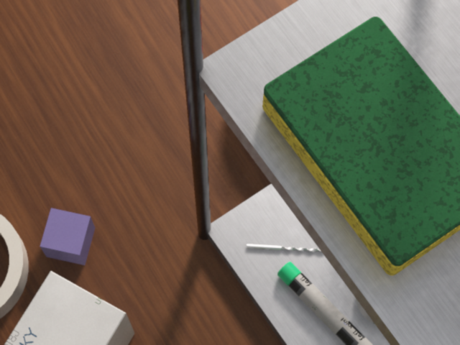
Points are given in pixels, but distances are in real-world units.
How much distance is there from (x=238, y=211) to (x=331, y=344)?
12.7 cm

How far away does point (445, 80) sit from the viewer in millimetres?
561

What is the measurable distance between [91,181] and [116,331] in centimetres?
15.8

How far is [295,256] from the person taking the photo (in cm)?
84.2

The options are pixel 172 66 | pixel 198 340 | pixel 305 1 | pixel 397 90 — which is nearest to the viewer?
pixel 397 90

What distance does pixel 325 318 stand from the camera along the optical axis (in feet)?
2.670

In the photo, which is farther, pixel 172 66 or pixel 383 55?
pixel 172 66

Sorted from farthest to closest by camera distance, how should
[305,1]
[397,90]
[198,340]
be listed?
[198,340]
[305,1]
[397,90]

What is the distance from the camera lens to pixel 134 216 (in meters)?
0.871

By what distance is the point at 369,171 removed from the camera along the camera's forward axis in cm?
51.7

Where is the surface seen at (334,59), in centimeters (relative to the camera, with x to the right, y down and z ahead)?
(5.2, -5.7, 53.6)

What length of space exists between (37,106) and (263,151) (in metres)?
0.400

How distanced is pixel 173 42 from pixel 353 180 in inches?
17.17

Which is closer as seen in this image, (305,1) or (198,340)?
(305,1)

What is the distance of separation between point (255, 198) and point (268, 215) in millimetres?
18

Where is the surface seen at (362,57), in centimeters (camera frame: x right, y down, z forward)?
(6.6, -5.8, 53.7)

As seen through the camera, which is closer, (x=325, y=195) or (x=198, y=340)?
(x=325, y=195)

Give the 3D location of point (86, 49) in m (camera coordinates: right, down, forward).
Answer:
(-0.123, -0.105, 0.919)

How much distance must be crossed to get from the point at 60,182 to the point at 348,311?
0.256m

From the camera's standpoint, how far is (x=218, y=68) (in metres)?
0.562

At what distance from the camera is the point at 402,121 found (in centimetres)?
52.6

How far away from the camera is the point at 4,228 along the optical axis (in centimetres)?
84.2

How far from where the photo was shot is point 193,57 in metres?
0.541
